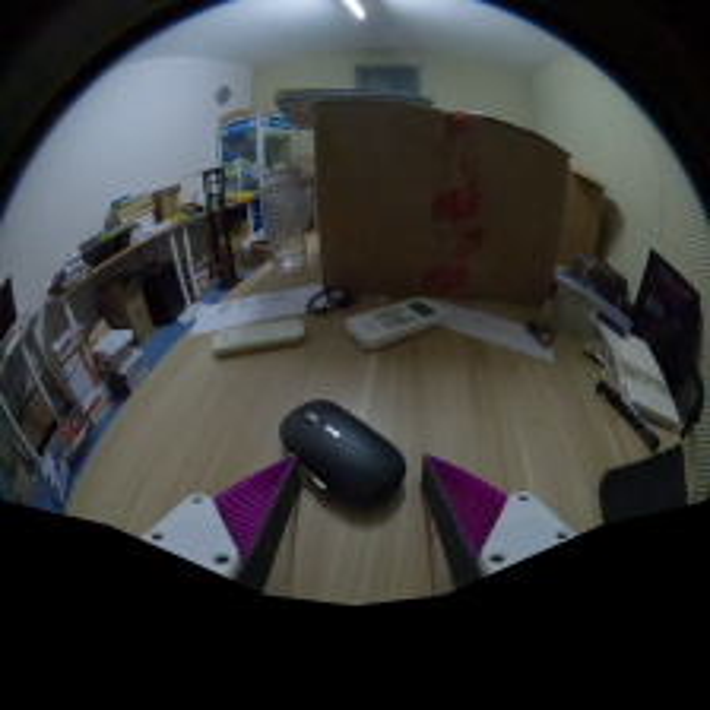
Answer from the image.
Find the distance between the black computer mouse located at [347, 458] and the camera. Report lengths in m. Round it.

0.17 m

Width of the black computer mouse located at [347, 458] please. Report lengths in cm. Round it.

5 cm

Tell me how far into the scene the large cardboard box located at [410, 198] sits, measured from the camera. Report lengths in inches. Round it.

13 in

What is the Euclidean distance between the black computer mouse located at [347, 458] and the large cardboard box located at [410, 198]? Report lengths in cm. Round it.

33 cm

